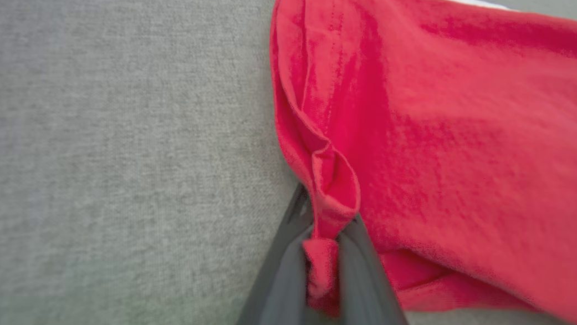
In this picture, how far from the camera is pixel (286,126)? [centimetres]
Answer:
About 9.2 cm
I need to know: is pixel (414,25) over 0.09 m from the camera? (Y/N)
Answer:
Y
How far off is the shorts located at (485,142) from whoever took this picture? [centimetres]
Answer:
About 9.2 cm
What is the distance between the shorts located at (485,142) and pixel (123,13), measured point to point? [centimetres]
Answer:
About 15.6 cm
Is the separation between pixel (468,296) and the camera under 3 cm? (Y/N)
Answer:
N
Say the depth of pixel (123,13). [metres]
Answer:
About 0.121 m
